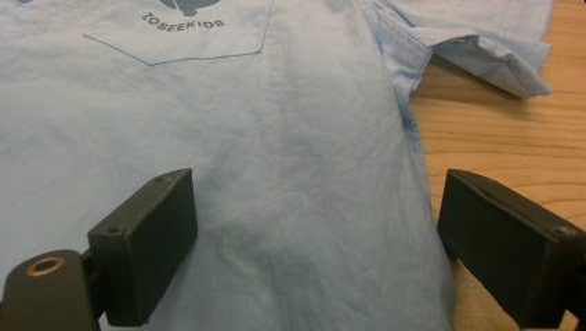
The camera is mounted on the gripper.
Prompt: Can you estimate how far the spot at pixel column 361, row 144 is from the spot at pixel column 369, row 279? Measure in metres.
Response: About 0.040 m.

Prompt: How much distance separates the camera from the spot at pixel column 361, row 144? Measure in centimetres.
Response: 9.5 cm, roughly.

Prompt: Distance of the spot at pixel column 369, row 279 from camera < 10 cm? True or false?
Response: true

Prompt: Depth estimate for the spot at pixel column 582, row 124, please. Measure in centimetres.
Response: It's 12.1 cm away.

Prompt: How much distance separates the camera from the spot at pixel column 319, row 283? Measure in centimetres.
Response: Looks like 7.8 cm.

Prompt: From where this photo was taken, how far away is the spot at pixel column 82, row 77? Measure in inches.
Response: About 5.3 in.

